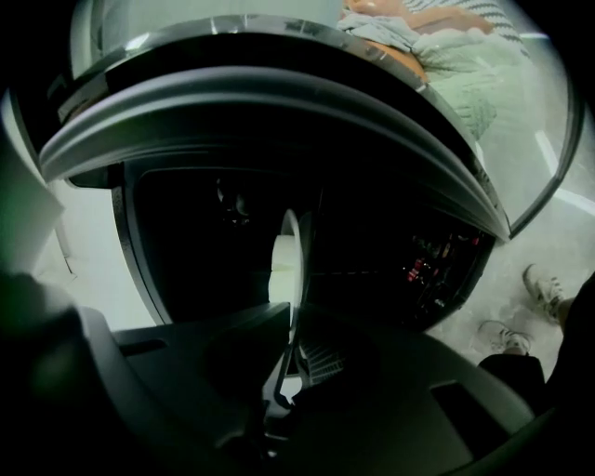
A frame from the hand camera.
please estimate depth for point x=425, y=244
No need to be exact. 0.44 m.
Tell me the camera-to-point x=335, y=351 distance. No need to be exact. 0.07 m.
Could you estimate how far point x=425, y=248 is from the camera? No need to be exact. 0.45 m.
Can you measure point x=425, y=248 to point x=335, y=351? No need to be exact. 0.62 m.
